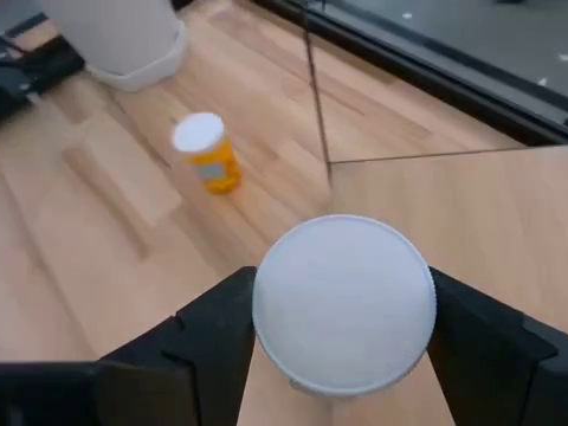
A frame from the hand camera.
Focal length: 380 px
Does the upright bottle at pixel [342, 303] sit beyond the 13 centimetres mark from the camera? No.
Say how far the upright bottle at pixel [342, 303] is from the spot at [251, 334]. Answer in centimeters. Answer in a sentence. From the upright bottle at pixel [342, 303] to the spot at [251, 334] it is 2.3 centimetres.
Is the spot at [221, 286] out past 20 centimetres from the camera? No.
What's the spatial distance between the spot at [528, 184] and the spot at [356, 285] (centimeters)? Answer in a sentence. The vector from the spot at [528, 184] to the spot at [356, 285] has a length of 23.2 centimetres.
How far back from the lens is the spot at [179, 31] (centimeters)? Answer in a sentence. The range from the camera to the spot at [179, 31] is 50.2 centimetres.
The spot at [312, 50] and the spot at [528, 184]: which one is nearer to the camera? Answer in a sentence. When the spot at [312, 50] and the spot at [528, 184] are compared by distance to the camera, the closer is the spot at [528, 184].
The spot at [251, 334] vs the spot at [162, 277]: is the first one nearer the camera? Yes.
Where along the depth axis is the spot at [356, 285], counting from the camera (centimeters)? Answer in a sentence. The spot at [356, 285] has a depth from the camera of 9.2 centimetres.
